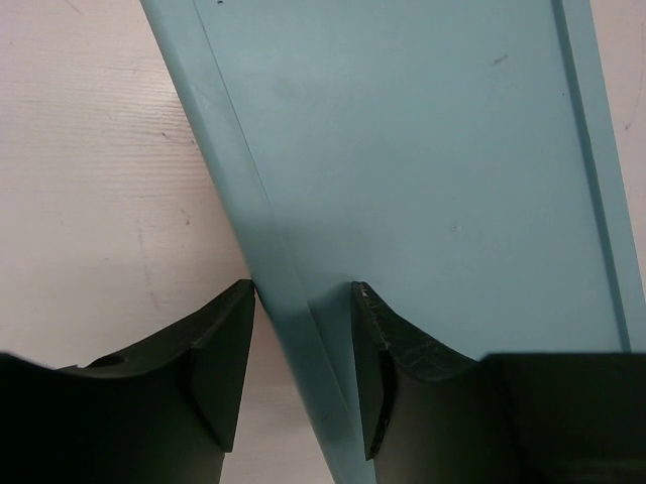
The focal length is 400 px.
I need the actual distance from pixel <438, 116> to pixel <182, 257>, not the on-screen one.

7.7 inches.

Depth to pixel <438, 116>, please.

5.8 inches.

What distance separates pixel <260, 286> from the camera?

5.5 inches.

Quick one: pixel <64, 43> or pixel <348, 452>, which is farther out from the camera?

Pixel <64, 43>.

